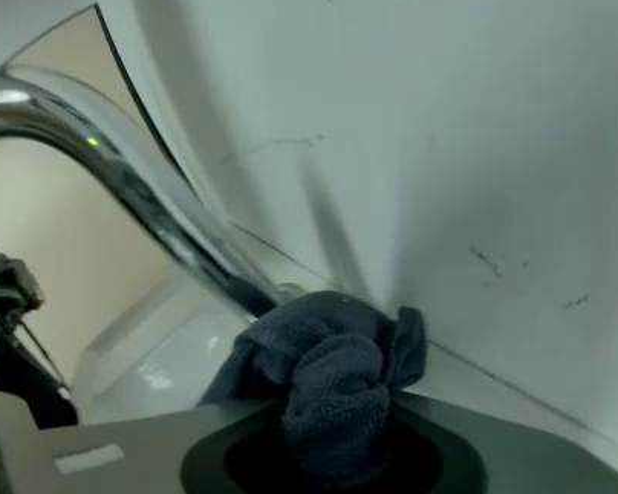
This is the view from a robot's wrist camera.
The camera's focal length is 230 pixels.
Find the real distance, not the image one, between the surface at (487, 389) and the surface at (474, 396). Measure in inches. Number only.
0.5
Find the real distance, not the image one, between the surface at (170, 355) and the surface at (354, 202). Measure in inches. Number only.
15.8
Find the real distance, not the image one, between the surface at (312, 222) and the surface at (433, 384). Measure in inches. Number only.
5.9
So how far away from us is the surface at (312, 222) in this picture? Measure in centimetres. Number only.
17.6
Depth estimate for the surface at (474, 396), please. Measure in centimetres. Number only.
10.4
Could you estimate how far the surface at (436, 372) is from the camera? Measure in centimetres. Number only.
12.6
